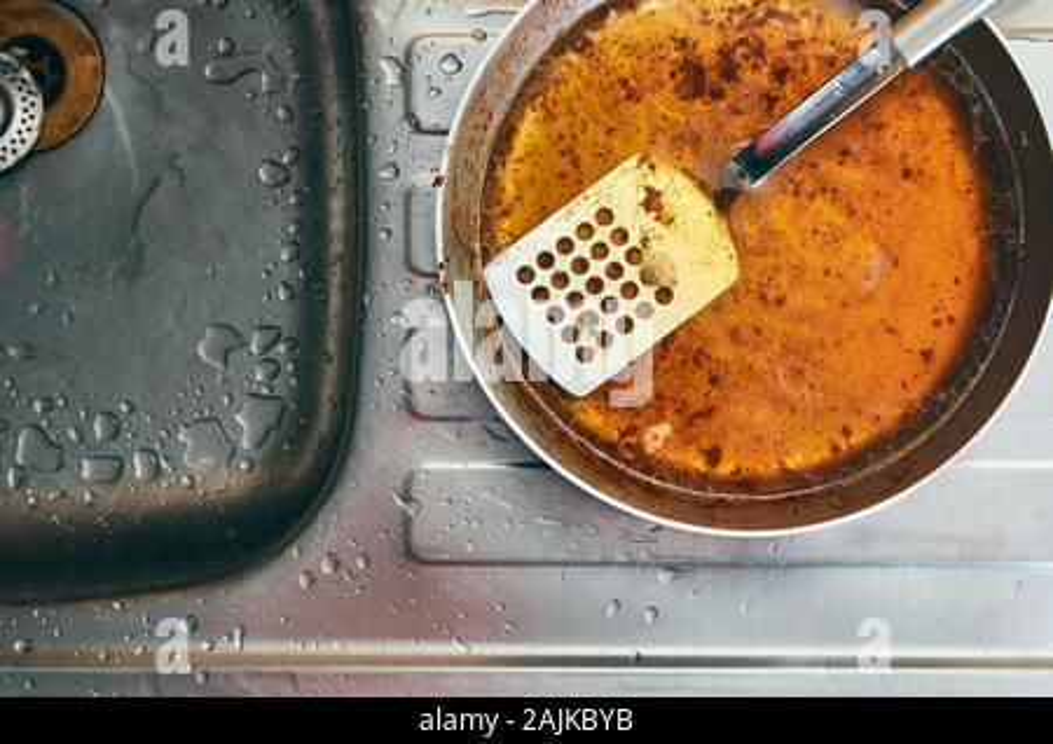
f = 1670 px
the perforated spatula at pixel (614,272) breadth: 68 mm.
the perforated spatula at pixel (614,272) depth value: 698 mm.
